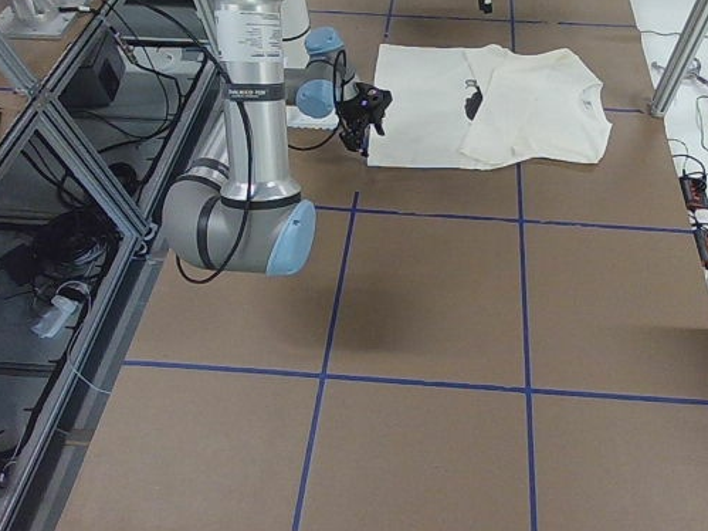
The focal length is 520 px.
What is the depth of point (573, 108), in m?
1.455
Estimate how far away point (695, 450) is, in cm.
94.4
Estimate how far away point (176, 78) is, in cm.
258.5
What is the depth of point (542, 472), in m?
0.926
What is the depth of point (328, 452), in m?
0.942
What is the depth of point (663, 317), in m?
1.096
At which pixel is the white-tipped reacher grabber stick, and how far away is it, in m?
(695, 68), 1.696 m
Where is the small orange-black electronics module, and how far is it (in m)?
(694, 190), 1.382 m
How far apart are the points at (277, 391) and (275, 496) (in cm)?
18.3
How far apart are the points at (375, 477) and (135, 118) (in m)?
2.207
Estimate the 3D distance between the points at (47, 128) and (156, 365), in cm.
101.5
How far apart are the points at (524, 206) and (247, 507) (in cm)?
84.2
